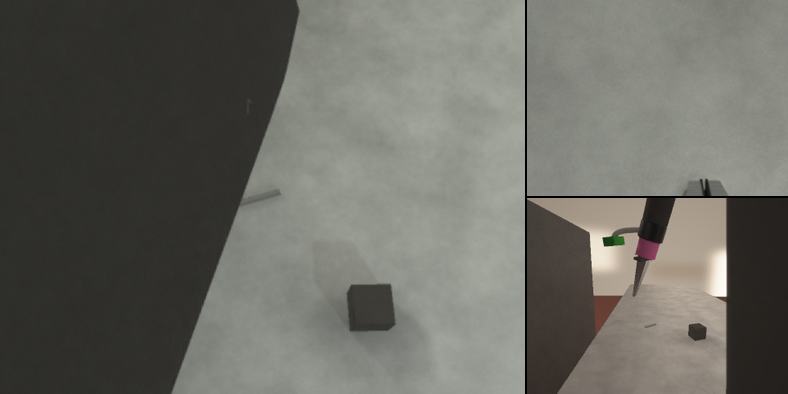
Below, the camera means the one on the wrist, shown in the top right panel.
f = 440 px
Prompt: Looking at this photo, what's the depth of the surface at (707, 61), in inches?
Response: 9.8 inches

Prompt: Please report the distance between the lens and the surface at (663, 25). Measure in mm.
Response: 244 millimetres

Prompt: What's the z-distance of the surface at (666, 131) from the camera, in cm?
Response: 24.9 centimetres

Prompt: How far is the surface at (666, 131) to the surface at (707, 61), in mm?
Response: 46 millimetres

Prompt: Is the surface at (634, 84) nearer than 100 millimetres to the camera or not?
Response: no

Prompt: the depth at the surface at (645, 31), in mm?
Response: 243 millimetres

